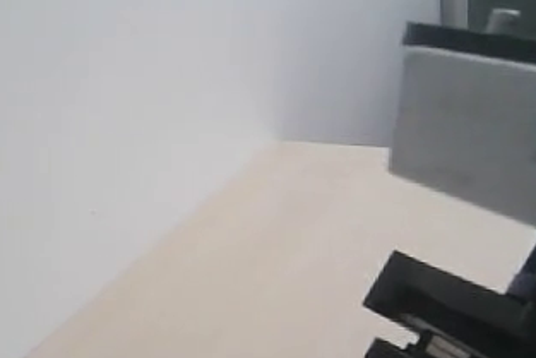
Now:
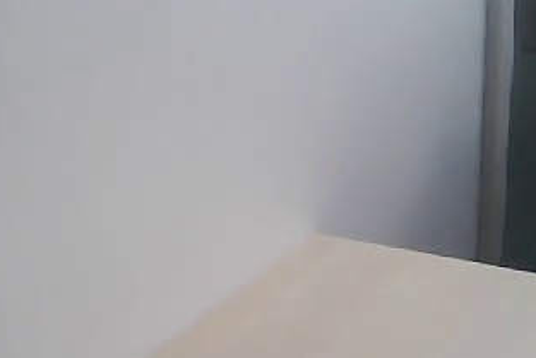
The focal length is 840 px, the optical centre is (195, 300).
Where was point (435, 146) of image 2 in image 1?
[394, 42]
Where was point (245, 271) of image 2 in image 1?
[208, 184]
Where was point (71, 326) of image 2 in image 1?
[31, 252]
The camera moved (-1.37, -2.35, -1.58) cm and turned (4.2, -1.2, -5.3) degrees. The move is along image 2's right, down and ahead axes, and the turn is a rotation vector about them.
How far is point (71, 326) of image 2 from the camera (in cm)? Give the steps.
Same point in image 1: (31, 252)
Lens distortion: small
With the camera's turn undone = (31, 252) rotated by (-4.2, 1.2, 5.3) degrees = (52, 300)
Shift in y = 300 - 326 = -26 px
Pixels from centre = 300 - 300 = 0 px
Depth = (focal length × move down - pixels from centre × move ahead) / shift = (840 × (-2.35) - 0 × (-1.58)) / (-26) = (-1974 - 0) / (-26) = -1974 / (-26) = 75.9 cm
